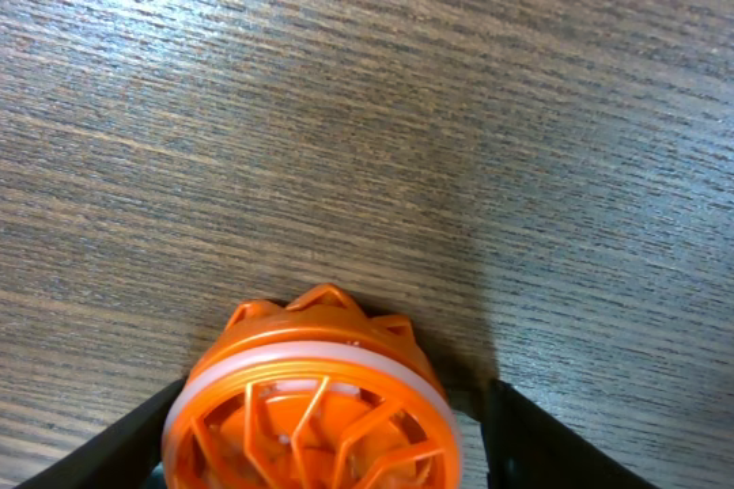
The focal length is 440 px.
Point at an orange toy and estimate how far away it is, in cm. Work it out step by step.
Pixel: (310, 408)
Opposite edges: (185, 386), (439, 386)
Apparent size = 439 - 185 = 254 px
Real size ≈ 4.2 cm
Distance = focal length * real size / apparent size = 440 * 4.2 / 254 = 7.3 cm
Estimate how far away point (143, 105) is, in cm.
7.5
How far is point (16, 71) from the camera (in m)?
0.073
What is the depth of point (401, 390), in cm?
6.9
